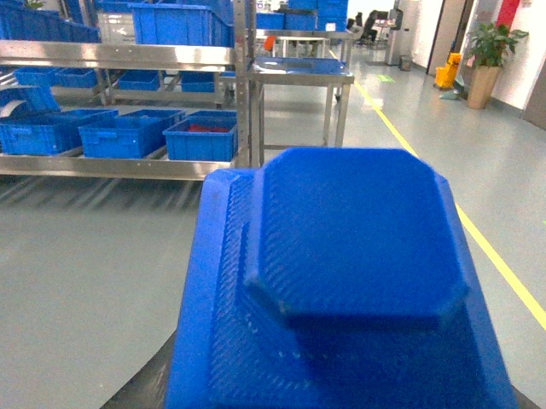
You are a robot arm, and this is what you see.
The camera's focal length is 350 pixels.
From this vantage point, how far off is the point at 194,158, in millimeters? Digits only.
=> 1817
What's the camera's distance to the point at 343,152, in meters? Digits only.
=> 0.070
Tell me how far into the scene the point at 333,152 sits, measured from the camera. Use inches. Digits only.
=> 2.8
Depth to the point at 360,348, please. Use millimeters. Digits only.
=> 64
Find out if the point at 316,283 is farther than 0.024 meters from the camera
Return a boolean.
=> true
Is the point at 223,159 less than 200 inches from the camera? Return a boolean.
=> true
